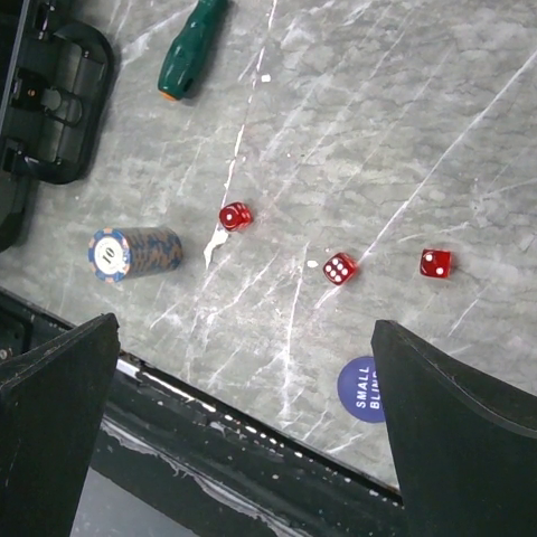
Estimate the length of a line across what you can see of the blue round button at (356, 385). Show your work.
Real size ≈ 4.5 cm
Endpoints: (352, 359), (363, 420)
Size in the image = √((363 − 352)² + (420 − 359)²) = 62 px
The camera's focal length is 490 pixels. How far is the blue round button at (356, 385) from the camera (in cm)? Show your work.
Depth = focal length × real size ÷ size in the image = 490 × 4.5 ÷ 62 = 35.6 cm
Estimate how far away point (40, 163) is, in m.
0.43
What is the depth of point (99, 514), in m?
0.47
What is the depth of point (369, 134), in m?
0.34
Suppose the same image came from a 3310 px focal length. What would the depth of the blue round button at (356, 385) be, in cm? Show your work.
Depth = focal length × real size ÷ size in the image = 3310 × 4.5 ÷ 62 = 240.2 cm
